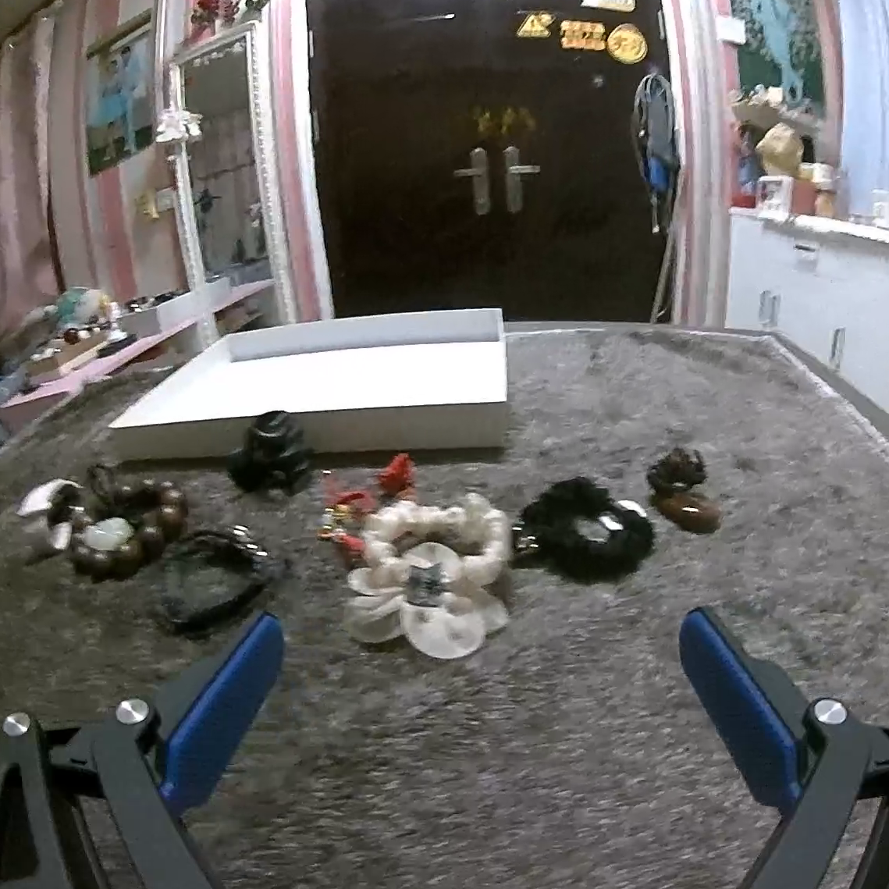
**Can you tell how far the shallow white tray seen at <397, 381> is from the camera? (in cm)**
42.9 cm.

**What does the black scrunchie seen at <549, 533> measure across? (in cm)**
6.3 cm.

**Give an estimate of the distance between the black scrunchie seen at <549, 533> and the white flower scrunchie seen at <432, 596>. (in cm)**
6.7 cm.

